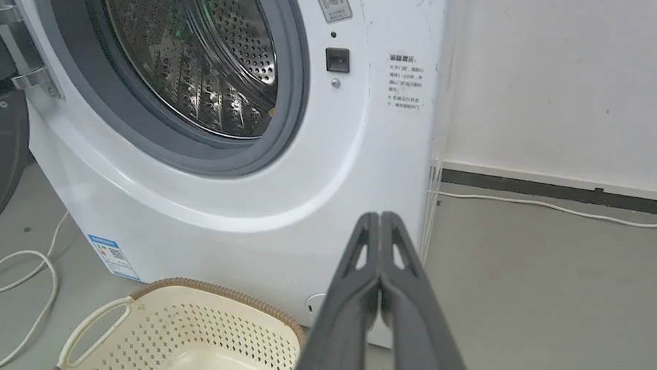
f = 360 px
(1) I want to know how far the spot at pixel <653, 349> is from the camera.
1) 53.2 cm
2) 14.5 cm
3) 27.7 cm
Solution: 1
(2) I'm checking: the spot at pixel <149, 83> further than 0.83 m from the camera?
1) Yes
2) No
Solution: 2
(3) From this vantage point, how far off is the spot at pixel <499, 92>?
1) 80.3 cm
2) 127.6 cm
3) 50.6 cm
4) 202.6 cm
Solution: 1
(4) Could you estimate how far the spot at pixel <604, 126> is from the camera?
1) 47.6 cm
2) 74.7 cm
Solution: 2
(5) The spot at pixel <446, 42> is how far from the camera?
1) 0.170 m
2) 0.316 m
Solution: 2
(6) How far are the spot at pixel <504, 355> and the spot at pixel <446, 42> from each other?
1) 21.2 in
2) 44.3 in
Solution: 1
